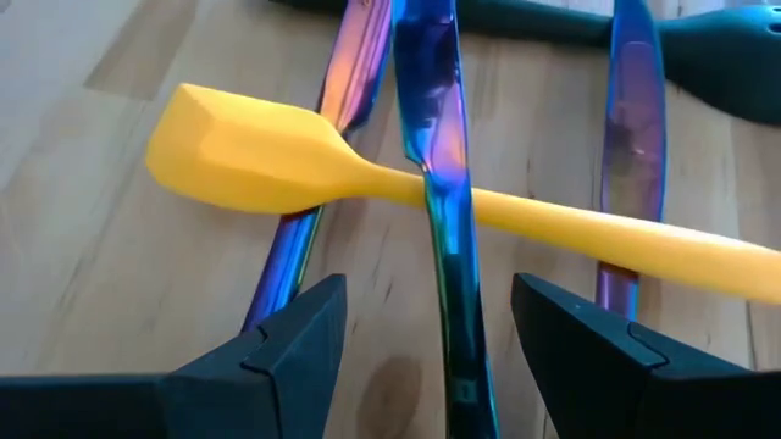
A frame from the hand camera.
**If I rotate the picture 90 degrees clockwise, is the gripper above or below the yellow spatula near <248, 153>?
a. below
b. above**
a

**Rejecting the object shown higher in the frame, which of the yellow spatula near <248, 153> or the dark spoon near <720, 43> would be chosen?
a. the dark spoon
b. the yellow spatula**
b

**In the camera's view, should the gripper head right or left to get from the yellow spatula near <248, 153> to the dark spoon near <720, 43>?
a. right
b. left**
a

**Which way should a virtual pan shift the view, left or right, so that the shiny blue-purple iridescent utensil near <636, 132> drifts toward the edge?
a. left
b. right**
a

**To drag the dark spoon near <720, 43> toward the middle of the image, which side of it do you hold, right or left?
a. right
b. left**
b

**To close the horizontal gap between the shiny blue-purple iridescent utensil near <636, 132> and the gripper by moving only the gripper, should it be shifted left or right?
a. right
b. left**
a

